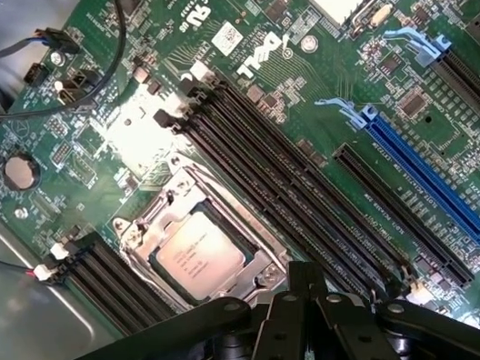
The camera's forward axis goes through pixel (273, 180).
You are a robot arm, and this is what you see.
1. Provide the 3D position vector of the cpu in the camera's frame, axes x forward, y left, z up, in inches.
(7.9, 1.7, -1.7)
